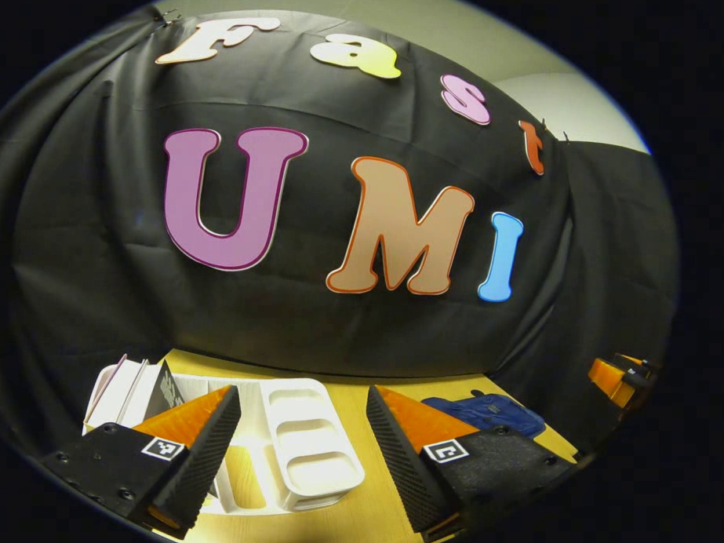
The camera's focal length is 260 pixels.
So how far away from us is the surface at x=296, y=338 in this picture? roughly 528 mm
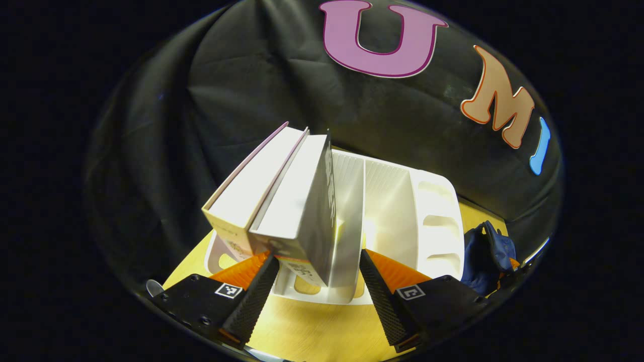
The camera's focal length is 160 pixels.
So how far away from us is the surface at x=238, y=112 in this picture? roughly 387 mm
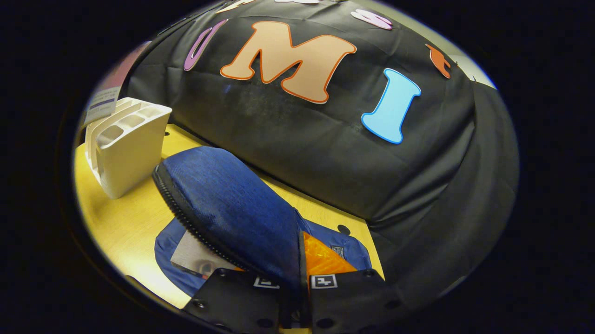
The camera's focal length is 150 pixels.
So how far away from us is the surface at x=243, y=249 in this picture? roughly 74 mm
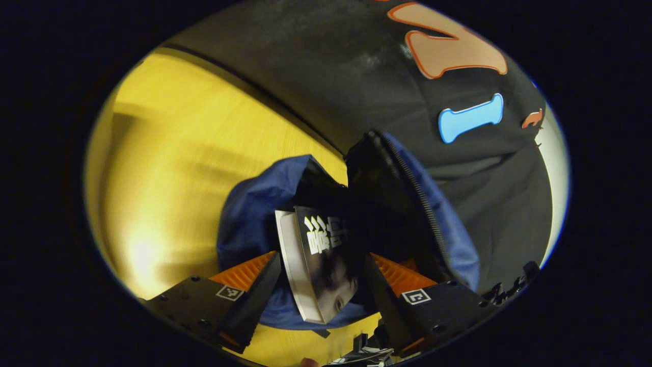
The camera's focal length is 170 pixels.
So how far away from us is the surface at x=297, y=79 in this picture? roughly 222 mm
